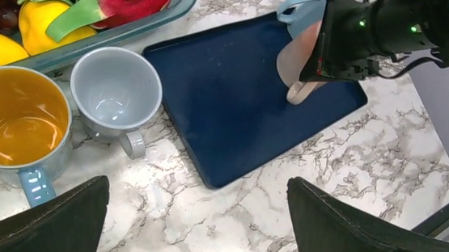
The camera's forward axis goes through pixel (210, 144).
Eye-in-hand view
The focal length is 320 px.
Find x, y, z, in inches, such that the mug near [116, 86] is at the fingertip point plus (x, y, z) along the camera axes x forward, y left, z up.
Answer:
8.0, 3.9, 3.3
